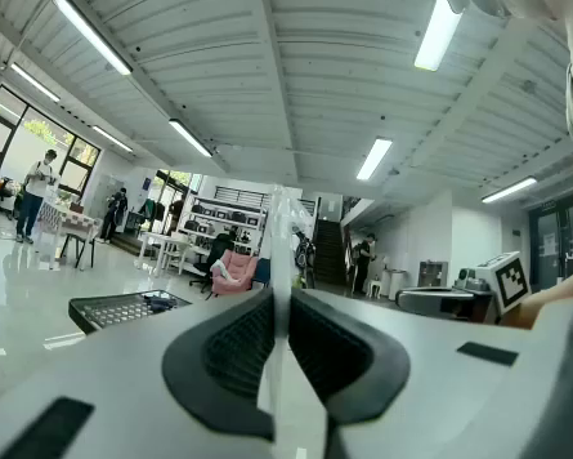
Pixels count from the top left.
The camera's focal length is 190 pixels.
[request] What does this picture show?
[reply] It shows a gripper with two dark, ribbed fingers holding a clear, thin item upright in a bright indoor room with several people in the background.
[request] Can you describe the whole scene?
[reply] A gripper's black fingers fill the lower middle of the view, with a light surface and a dark basket-like tray nearby. Behind them is a large room with a glossy floor, a pink chair, shelves, a staircase and a few people standing around. Long bright lights hang from a white ribbed ceiling, and there are large windows on the left.
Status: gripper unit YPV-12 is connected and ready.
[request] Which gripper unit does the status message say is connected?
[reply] The connected gripper unit is YPV-12.
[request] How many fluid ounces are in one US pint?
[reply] 16 fluid ounces
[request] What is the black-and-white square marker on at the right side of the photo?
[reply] The marker is on a white, box-like object.
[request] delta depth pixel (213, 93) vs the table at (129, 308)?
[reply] Pixel (213, 93) is farther by 1.40 meters.
